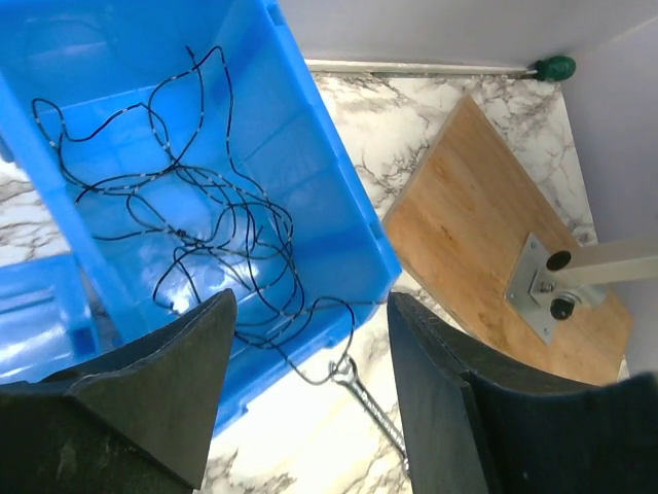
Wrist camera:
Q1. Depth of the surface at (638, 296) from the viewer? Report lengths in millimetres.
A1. 601

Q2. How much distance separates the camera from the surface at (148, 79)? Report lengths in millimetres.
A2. 273

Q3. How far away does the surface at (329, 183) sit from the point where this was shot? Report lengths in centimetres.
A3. 24.7

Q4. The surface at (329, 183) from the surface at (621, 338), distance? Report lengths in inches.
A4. 22.4

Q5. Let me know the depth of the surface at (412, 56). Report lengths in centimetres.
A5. 42.6

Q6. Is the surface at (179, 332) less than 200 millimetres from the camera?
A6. yes

